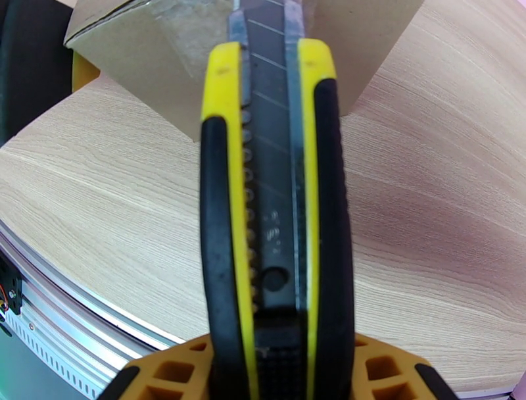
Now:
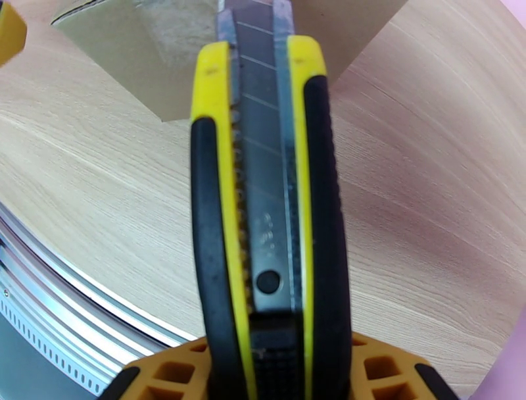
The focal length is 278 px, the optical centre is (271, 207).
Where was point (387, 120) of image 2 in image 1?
[399, 109]
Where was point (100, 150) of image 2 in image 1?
[113, 176]
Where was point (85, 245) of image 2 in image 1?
[107, 272]
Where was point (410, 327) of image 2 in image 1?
[451, 322]
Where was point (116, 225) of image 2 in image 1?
[136, 249]
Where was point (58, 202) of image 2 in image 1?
[76, 232]
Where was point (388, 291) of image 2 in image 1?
[425, 286]
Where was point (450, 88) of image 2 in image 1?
[456, 68]
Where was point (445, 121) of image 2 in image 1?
[457, 102]
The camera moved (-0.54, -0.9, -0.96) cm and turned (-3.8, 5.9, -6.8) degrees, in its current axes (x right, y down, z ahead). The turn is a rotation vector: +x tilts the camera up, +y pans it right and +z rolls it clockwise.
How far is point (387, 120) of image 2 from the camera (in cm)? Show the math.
Match in image 1: (399, 109)
Lens distortion: too large to triangulate
Estimated depth ~ 23.3 cm
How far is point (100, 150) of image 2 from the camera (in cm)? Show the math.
Match in image 1: (113, 176)
Lens distortion: too large to triangulate
Estimated depth ~ 21.3 cm
